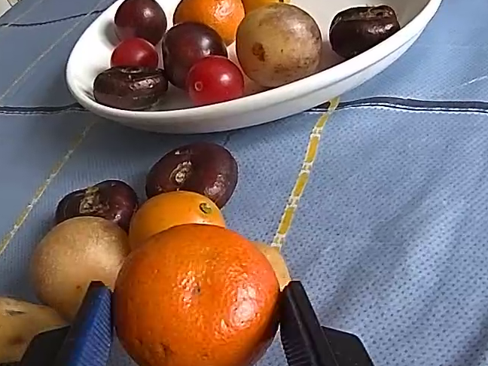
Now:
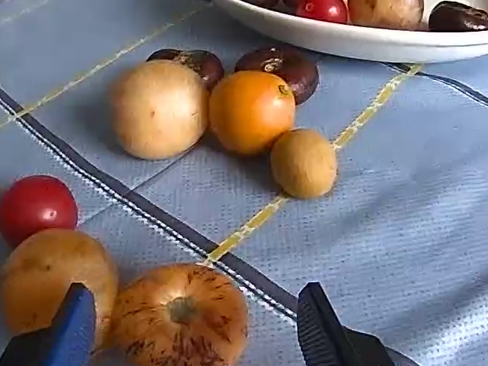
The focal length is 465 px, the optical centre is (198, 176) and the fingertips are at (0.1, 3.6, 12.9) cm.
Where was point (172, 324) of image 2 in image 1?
out of view
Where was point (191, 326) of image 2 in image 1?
out of view
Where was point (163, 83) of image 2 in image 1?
[72, 252]
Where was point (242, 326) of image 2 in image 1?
out of view
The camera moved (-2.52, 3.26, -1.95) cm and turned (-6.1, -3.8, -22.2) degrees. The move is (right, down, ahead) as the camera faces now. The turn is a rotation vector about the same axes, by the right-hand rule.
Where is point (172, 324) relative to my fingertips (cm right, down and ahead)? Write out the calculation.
Match in image 1: out of view, so can't triangulate
Depth by eye ~ 12.8 cm
Right of the camera = (x - centre x) * depth / focal length = (172 - 198) * 12.8 / 465 = -0.7 cm
Down from the camera = (y - centre y) * depth / focal length = (324 - 176) * 12.8 / 465 = 4.1 cm
From the fingertips = (right, down, depth) - fingertips = (-0.7, 4.1, 12.8) - (0.1, 3.6, 12.9) = (-0.8, 0.5, -0.1) cm
Between the fingers? yes
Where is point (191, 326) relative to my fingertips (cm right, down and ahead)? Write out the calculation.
Match in image 1: out of view, so can't triangulate
Depth by eye ~ 12.7 cm
Right of the camera = (x - centre x) * depth / focal length = (191 - 198) * 12.7 / 465 = -0.2 cm
Down from the camera = (y - centre y) * depth / focal length = (326 - 176) * 12.7 / 465 = 4.1 cm
From the fingertips = (right, down, depth) - fingertips = (-0.2, 4.1, 12.7) - (0.1, 3.6, 12.9) = (-0.3, 0.5, -0.2) cm
Between the fingers? yes
